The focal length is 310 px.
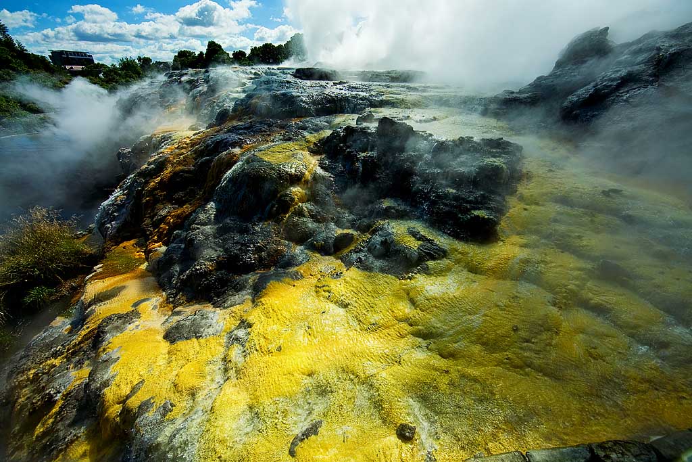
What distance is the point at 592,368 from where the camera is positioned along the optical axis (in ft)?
11.2

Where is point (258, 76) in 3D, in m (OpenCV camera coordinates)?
(-5.61, -9.93, 20.02)

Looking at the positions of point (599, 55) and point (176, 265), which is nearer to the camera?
point (176, 265)

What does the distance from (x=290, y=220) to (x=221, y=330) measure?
281 cm

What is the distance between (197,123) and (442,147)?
13725mm

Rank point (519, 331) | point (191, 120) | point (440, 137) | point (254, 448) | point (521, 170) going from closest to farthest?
point (254, 448) → point (519, 331) → point (521, 170) → point (440, 137) → point (191, 120)

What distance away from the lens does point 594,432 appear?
2.86 m

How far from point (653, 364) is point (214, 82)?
22.3 m

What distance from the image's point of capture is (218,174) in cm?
904

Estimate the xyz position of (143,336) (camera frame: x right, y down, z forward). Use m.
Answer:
(-3.27, 1.70, 5.04)

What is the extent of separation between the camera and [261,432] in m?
3.33

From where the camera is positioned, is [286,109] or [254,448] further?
[286,109]

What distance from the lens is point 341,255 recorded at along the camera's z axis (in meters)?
6.12

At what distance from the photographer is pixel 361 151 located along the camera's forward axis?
26.1ft

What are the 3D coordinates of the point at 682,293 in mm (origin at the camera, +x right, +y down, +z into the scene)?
(4211, 779, 3908)

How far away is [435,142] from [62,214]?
52.9 feet

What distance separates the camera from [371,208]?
6.95 m

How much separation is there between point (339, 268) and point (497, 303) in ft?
8.68

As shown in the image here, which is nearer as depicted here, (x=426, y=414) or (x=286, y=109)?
(x=426, y=414)

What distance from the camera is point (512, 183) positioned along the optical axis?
648 centimetres

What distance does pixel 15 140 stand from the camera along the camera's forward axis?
72.7 ft

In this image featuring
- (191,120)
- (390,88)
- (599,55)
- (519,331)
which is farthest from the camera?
(191,120)

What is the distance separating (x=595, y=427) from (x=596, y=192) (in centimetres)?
445
